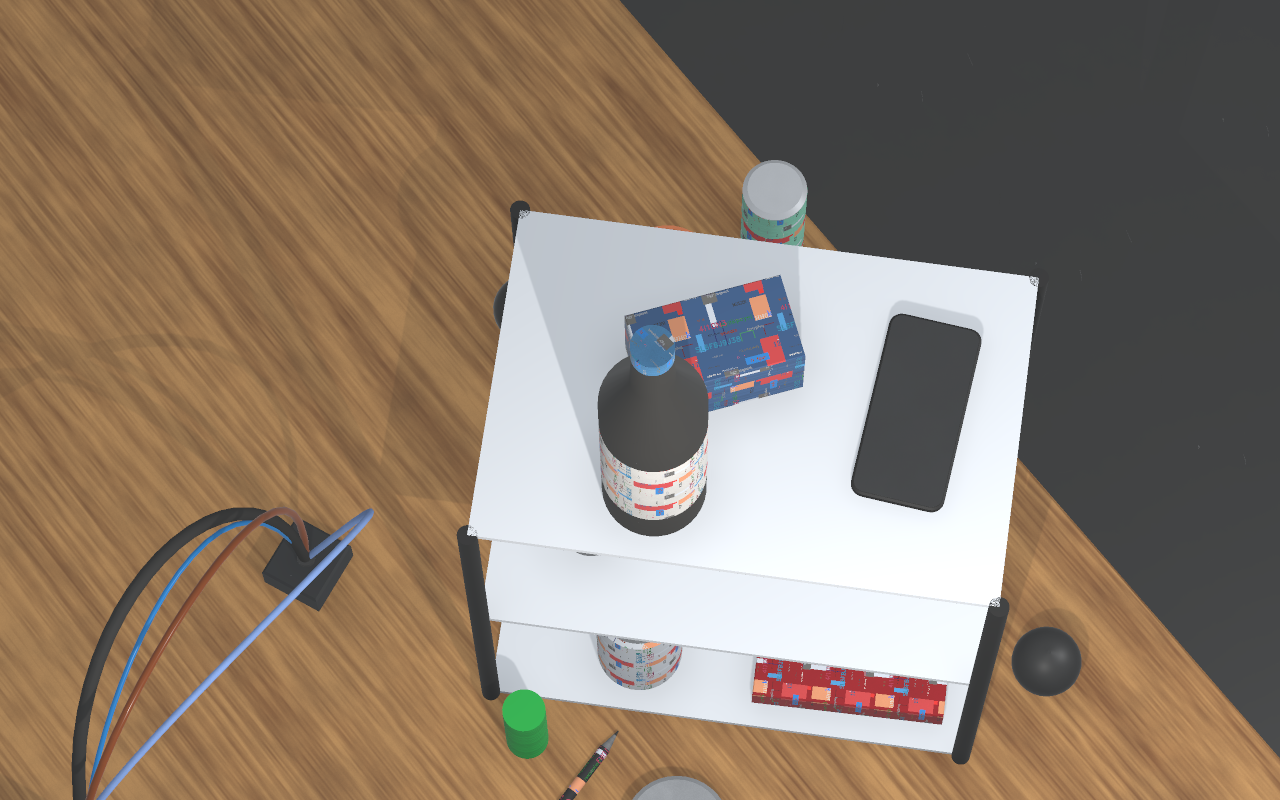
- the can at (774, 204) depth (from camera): 3.5 metres.
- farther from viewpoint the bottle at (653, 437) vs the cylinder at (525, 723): The cylinder.
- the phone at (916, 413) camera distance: 3.1 metres.
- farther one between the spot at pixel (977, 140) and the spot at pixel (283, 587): The spot at pixel (977, 140).
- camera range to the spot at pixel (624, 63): 3.7 metres.
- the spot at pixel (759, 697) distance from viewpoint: 3.5 metres.
